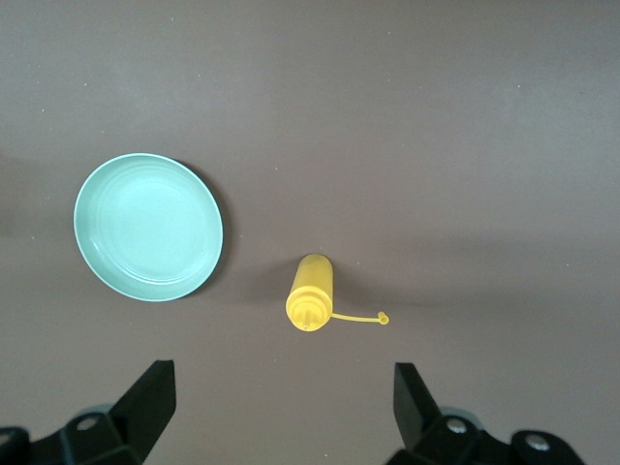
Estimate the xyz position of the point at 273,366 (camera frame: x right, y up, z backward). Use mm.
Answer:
(-57, -195, -551)

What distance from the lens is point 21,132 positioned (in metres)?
0.493

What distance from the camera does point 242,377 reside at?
0.557 meters

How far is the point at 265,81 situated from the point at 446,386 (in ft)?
1.608

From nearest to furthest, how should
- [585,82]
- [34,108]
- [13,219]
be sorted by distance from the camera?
1. [585,82]
2. [34,108]
3. [13,219]

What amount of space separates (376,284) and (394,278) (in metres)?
0.026

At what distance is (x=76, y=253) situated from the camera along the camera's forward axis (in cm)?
52.6

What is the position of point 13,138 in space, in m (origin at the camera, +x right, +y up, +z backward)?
(-0.399, 0.128, -0.496)

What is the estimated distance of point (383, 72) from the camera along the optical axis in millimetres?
458

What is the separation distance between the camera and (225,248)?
1.688 ft

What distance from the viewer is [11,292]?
54.4 centimetres

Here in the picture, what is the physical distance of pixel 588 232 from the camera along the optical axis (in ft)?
1.600

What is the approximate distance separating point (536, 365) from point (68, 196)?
27.48 inches

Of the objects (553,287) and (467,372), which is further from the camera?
(467,372)

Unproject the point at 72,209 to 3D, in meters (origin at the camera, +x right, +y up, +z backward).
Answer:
(-0.331, 0.034, -0.513)

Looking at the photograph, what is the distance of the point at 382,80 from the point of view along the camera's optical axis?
46.0cm

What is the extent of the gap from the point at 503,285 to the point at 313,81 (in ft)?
1.208

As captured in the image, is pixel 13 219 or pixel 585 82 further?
pixel 13 219

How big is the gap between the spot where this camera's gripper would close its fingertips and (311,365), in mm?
406

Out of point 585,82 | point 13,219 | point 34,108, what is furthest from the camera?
point 13,219

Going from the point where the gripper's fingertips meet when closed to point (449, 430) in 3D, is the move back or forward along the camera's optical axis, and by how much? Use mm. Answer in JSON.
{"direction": "back", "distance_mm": 62}

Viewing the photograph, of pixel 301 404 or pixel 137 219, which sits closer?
pixel 137 219

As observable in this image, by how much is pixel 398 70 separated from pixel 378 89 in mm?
33

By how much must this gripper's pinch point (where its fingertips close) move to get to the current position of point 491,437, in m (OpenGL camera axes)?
(0.061, 0.002, 0.059)

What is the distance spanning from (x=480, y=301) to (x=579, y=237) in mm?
152

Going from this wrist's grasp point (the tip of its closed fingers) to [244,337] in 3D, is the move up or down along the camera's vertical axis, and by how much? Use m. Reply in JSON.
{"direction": "down", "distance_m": 0.090}

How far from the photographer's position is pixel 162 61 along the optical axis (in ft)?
1.531
